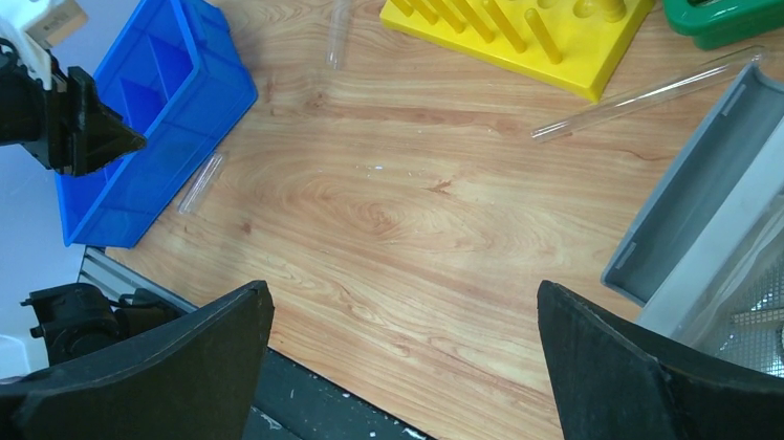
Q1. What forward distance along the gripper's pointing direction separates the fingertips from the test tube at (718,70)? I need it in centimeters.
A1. About 18.6 cm along the axis.

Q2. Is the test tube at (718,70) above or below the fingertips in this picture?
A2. The test tube at (718,70) appears above the fingertips in the picture.

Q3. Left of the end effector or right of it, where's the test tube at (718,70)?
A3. Pretty sure it's right.

